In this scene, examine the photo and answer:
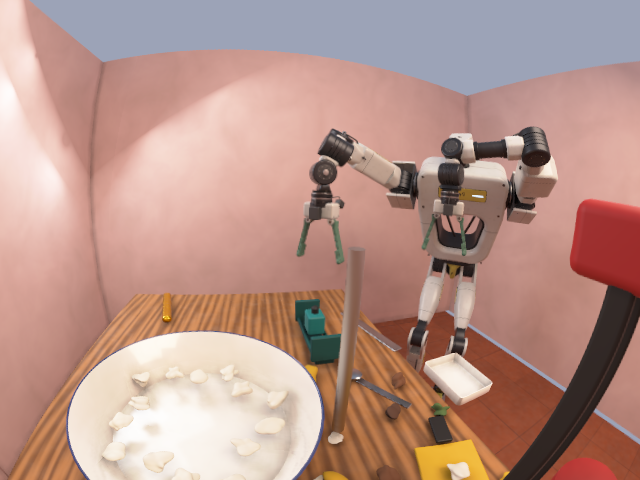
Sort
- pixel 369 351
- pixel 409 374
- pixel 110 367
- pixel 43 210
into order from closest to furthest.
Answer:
pixel 110 367
pixel 409 374
pixel 369 351
pixel 43 210

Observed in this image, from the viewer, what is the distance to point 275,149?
183.9 centimetres

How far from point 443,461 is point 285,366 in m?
0.426

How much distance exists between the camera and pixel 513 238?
1815 mm

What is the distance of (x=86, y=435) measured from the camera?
0.275 meters

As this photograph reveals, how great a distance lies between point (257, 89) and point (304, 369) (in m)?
1.844

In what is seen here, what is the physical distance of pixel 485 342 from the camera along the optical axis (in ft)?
6.344

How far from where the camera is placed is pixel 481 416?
3.759ft

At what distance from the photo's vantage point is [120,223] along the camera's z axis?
1633 millimetres

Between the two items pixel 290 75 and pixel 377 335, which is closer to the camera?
pixel 377 335

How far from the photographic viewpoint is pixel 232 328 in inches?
35.63

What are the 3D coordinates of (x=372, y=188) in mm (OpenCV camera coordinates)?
(418, -410, 2092)

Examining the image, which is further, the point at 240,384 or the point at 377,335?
the point at 377,335

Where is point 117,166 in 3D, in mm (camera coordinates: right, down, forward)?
(-1492, -542, 1543)

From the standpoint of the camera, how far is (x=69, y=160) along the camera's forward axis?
1187 millimetres

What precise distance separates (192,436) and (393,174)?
45.19 inches

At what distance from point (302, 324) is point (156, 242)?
142.8 cm

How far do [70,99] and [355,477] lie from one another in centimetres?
229.0

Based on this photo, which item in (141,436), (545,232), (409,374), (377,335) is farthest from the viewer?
(545,232)

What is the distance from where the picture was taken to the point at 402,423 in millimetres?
503

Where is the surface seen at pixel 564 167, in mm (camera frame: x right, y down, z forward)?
(1720, -510, 1292)

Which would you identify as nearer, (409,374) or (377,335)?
(409,374)

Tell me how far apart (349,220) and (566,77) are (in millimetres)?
2097
